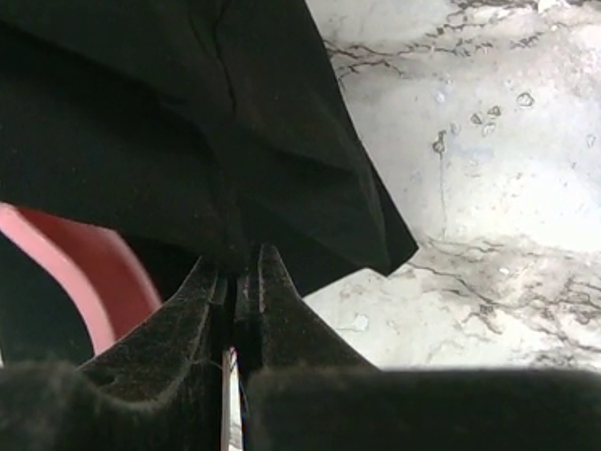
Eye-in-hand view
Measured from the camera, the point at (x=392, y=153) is 26.0 cm away.
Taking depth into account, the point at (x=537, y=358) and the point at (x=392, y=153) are 10.4 cm apart.
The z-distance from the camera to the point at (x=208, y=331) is 9.4 cm.
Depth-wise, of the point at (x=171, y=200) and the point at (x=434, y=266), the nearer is the point at (x=171, y=200).
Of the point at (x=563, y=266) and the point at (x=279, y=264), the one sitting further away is the point at (x=563, y=266).
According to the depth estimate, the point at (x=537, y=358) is 27.0 cm from the camera.
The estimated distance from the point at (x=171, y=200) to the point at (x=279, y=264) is 3.0 cm.
